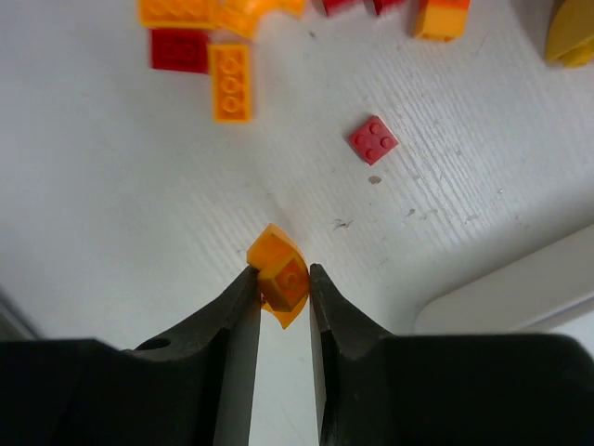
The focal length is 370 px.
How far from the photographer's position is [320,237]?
18.6 cm

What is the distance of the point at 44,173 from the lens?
0.183 meters

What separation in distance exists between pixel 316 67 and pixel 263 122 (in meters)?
0.034

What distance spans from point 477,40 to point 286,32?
0.082 m

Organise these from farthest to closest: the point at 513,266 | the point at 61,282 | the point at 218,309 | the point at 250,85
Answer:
the point at 61,282 > the point at 513,266 > the point at 250,85 > the point at 218,309

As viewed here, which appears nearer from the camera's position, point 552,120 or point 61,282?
point 552,120

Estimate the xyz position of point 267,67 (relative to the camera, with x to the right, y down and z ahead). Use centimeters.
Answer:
(-1.4, -7.0, 16.3)

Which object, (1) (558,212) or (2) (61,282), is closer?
(1) (558,212)

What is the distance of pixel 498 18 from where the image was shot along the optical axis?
15.2cm

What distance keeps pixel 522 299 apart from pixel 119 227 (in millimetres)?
196

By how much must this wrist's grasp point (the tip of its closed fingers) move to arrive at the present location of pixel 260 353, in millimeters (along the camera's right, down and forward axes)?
(-17, 54, 61)

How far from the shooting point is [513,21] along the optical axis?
152 mm

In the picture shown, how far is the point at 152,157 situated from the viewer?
0.178 meters

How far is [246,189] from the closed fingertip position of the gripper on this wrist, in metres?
0.053

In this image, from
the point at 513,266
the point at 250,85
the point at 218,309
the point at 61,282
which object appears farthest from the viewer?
the point at 61,282

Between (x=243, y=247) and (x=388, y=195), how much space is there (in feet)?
0.254

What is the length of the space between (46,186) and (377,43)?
0.175 m

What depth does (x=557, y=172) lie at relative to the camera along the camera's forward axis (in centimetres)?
17.1

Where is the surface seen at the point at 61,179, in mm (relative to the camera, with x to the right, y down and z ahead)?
(-120, -23, 183)

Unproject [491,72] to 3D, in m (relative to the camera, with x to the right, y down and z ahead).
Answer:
(0.084, -0.067, 0.159)

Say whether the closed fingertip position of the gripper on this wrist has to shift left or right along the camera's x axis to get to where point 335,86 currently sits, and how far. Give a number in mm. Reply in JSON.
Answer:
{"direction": "right", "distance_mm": 22}

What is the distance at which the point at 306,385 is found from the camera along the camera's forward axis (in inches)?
8.51

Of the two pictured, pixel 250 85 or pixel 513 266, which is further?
pixel 513 266

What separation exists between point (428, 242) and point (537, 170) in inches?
2.37

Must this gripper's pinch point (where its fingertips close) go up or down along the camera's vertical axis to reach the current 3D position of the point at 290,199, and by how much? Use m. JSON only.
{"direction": "up", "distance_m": 0.032}

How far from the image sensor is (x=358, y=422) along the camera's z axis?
0.052 m

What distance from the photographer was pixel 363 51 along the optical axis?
15.9cm
